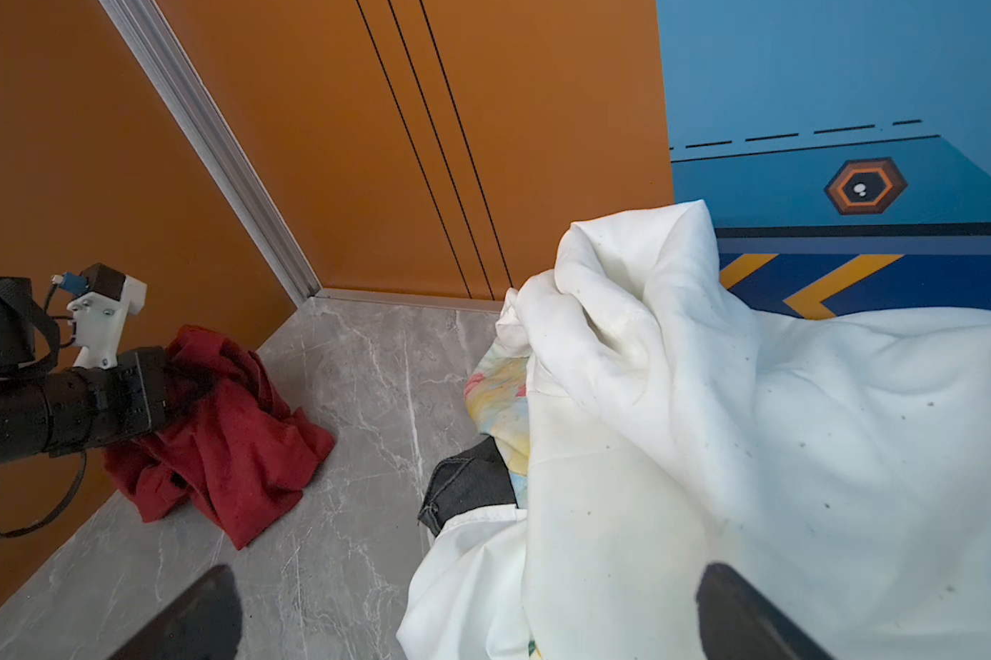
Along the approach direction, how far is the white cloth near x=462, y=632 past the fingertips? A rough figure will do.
Approx. 10 cm
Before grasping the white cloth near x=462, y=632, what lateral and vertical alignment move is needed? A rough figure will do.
Left 0 cm, down 17 cm
